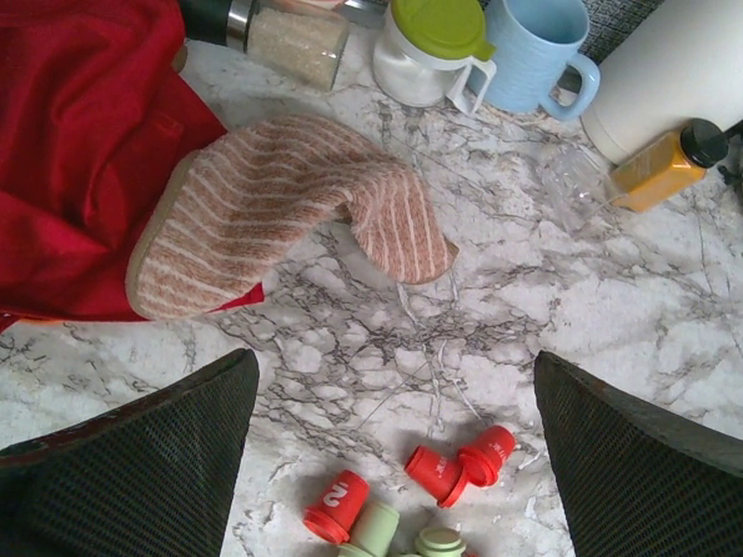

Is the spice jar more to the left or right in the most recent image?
right
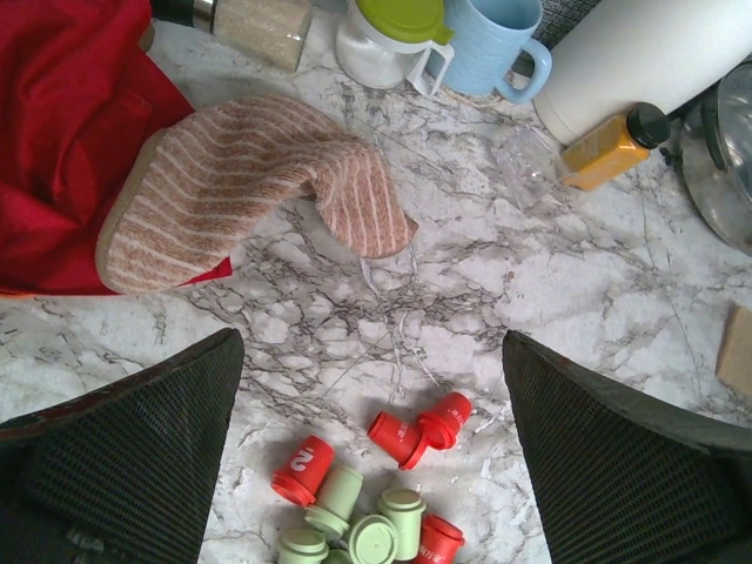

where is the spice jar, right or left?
right
